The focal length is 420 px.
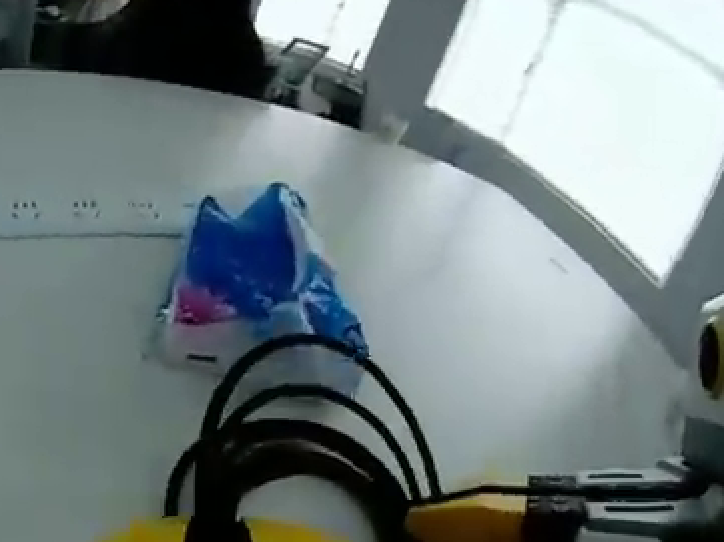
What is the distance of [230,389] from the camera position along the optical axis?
0.149 m

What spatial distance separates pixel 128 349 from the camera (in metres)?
0.169

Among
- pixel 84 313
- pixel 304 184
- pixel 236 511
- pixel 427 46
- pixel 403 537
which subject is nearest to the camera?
pixel 236 511

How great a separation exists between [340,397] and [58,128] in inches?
15.83

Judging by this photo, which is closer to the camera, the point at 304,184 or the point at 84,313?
the point at 84,313

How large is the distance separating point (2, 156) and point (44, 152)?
0.041 m

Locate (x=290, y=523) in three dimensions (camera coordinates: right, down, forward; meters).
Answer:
(-0.022, 0.094, 0.137)

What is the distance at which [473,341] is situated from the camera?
1.087 feet

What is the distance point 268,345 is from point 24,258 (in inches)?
5.95

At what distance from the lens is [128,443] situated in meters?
0.132

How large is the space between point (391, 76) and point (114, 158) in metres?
3.108

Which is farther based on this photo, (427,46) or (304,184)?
(427,46)

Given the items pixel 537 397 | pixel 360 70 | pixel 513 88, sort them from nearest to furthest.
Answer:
pixel 537 397 → pixel 513 88 → pixel 360 70

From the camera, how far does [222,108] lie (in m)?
0.648

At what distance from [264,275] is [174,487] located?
11.2 cm

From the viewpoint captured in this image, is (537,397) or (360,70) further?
(360,70)

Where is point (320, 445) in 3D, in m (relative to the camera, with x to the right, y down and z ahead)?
(-0.015, 0.072, 0.166)

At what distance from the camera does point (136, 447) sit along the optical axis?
132 mm

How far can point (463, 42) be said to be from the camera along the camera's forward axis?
2.619 metres

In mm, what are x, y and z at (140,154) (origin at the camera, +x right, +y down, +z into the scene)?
(-206, -119, 359)

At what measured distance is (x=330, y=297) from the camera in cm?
22.4

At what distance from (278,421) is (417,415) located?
0.322 ft

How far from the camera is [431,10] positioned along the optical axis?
2713 millimetres
